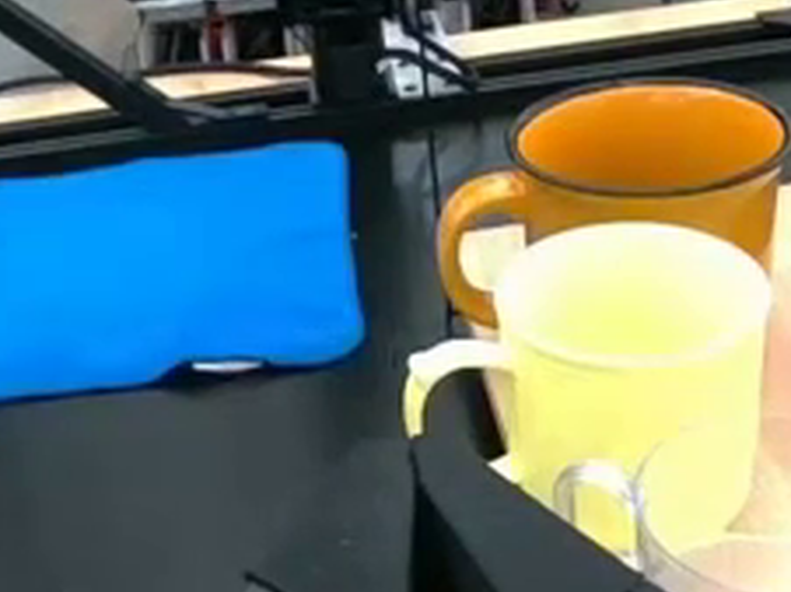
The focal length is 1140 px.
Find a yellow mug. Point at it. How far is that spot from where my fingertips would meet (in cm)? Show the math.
Where the fingertips would meet: at (400, 482), depth ≈ 10.9 cm
Yellow mug: at (631, 299), depth ≈ 38.9 cm
Ahead = object depth - fingertip depth = 38.9 - 10.9 = 28.0 cm
Right of the fingertips ≈ 10.7 cm
Down from the fingertips ≈ -1.5 cm
Distance = √(ahead² + right² + down²) = √(28.0² + 10.7² + (-1.5)²) = 30.0 cm
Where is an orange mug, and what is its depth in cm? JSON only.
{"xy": [631, 148], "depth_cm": 48.5}
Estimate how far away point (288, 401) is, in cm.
56.2
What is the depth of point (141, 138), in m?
0.849
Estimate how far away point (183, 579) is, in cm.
46.7
